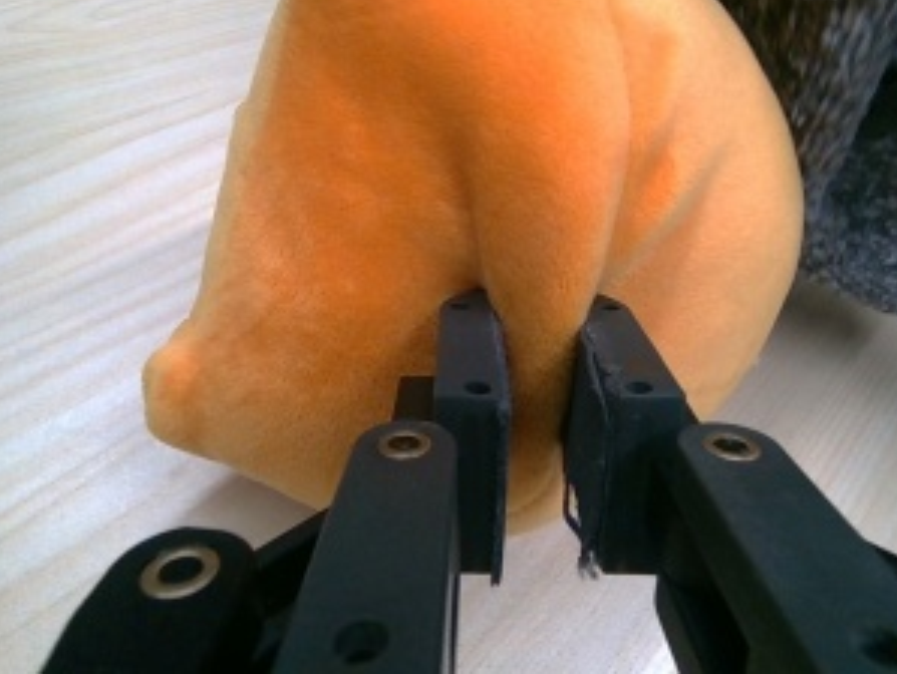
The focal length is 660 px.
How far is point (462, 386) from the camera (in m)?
0.080
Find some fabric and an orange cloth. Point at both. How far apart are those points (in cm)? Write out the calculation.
Fabric: at (543, 326), depth ≈ 9.4 cm
Orange cloth: at (468, 179), depth ≈ 9.3 cm
Gap across the image ≈ 2.4 cm
Depth gap = 9.4 - 9.3 = 0.1 cm
Straight-line distance = √(gap across the image² + depth gap²) = √(2.4² + 0.1²) = 2.4 cm
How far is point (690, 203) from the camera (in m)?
0.104
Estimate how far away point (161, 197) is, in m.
0.197
